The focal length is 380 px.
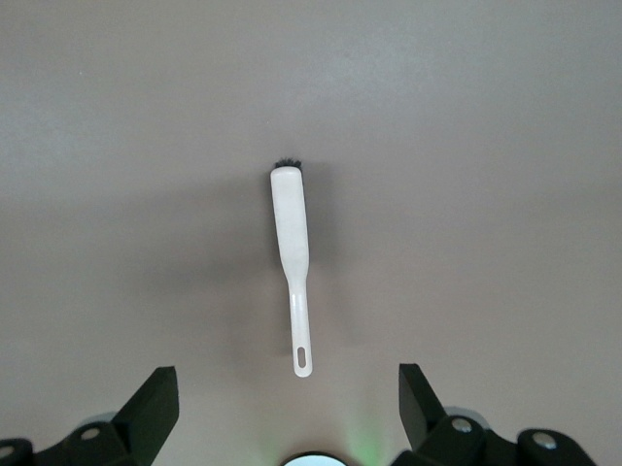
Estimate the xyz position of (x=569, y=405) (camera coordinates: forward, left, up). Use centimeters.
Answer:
(61.3, -42.0, -28.1)

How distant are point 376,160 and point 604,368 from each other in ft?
1.632

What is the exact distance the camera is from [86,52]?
45.5cm

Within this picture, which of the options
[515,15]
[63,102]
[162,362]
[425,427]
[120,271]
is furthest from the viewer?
[162,362]

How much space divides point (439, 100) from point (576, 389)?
51.6 centimetres

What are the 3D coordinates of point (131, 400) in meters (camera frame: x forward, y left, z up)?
(0.133, 0.065, -0.059)

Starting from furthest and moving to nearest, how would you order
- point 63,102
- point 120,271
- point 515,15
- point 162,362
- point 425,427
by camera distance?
point 162,362, point 120,271, point 63,102, point 515,15, point 425,427

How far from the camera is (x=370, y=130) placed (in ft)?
1.577

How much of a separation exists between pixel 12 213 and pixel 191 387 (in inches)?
14.45

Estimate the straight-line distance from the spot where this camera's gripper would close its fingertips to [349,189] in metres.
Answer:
0.368

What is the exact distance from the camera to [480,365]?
0.590 m

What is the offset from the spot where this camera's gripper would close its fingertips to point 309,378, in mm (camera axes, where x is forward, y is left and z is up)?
(436, -4, -170)

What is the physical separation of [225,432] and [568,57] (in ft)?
2.422

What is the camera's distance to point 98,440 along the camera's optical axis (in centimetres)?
10.2

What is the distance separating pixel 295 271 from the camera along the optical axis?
0.491m

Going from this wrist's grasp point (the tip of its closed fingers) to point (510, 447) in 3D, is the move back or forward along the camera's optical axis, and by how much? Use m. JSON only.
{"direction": "back", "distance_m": 0.061}

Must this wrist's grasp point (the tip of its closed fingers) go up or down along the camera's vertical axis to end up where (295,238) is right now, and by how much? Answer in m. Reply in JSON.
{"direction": "up", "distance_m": 0.055}

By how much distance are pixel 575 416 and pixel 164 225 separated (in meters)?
0.722

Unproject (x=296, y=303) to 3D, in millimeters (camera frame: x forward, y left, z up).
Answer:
(494, 22, -90)

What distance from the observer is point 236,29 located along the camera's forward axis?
1.462 ft

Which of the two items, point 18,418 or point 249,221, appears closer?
point 249,221

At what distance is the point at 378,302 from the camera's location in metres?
0.558

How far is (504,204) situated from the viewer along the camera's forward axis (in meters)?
0.510

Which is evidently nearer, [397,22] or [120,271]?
[397,22]

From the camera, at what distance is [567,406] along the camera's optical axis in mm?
613

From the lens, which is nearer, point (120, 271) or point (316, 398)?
point (120, 271)

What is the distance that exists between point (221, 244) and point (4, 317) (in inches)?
14.17
